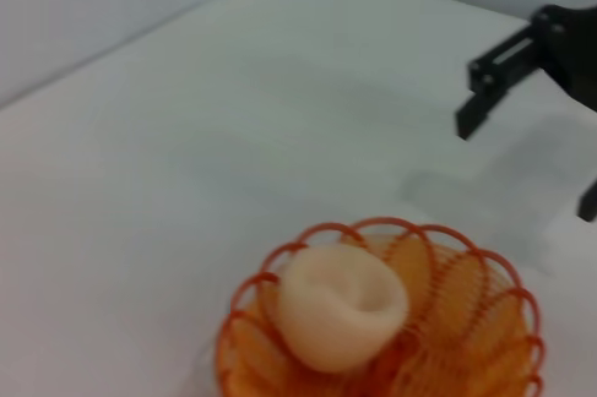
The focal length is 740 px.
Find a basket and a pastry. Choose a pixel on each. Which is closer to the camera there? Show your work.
Basket: at (494, 335), depth ≈ 36.5 cm
Pastry: at (338, 306), depth ≈ 33.0 cm
Depths: 33.0 < 36.5
Closer to the camera: pastry
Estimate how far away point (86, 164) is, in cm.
48.8
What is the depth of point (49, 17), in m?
0.55
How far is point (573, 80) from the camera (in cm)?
39.3
